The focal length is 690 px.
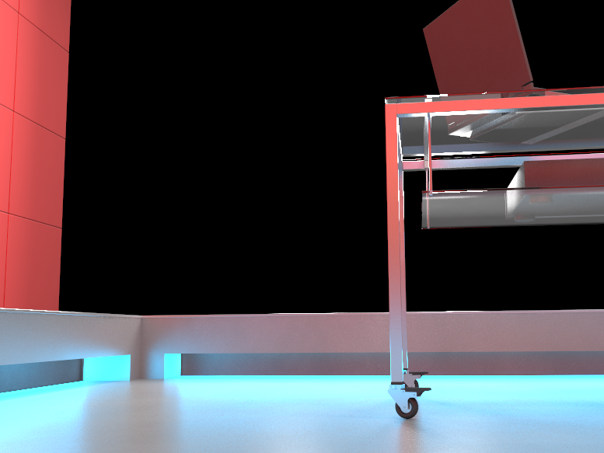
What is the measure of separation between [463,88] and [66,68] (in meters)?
2.84

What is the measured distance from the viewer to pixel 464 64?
66.9 inches

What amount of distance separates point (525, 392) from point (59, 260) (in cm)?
267

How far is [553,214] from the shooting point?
1746 mm

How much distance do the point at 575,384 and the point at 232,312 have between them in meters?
1.85

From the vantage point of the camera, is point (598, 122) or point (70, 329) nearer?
point (598, 122)

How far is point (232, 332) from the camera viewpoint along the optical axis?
2.74 meters

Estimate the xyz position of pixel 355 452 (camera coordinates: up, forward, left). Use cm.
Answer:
(-34, 103, -8)

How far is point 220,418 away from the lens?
1.46 m

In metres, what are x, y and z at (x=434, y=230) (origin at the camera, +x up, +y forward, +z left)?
(-0.02, 3.46, -0.67)

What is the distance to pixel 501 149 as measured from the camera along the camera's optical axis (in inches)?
75.8

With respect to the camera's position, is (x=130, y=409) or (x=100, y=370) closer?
(x=130, y=409)

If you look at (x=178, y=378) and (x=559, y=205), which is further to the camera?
(x=178, y=378)

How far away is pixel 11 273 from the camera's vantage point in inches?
131

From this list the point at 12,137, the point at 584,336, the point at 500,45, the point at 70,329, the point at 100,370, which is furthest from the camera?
the point at 12,137

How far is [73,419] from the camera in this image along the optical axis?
4.84 ft

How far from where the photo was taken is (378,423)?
134cm

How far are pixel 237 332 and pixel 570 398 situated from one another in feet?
4.46

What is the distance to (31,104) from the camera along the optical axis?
11.7 feet

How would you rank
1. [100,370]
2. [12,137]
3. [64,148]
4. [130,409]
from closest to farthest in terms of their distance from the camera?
[130,409] < [100,370] < [12,137] < [64,148]

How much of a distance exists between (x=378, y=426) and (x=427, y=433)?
0.12 metres

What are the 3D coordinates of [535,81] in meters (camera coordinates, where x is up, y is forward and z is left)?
(0.74, 3.49, -1.19)

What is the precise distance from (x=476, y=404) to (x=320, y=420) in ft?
1.55
